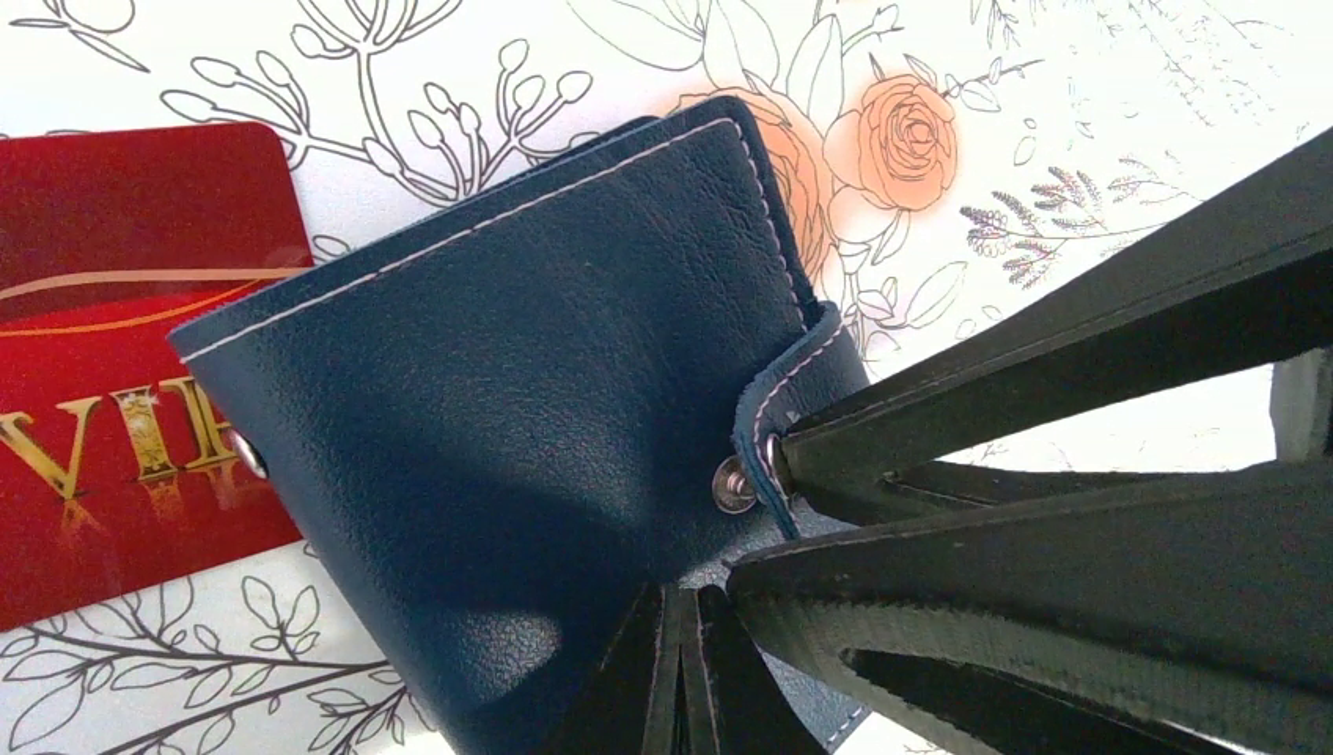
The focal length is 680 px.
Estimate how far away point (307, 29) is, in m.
0.09
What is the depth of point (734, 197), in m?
0.10
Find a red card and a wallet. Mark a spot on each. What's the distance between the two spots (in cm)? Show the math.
Red card: at (150, 216), depth ≈ 8.1 cm
Wallet: at (492, 389), depth ≈ 8.3 cm
Difference across the image ≈ 4.6 cm
Depth difference = 8.3 - 8.1 = 0.2 cm
Total distance = √(difference across the image² + depth difference²) = √(4.6² + 0.2²) = 4.6 cm
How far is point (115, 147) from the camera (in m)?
0.08
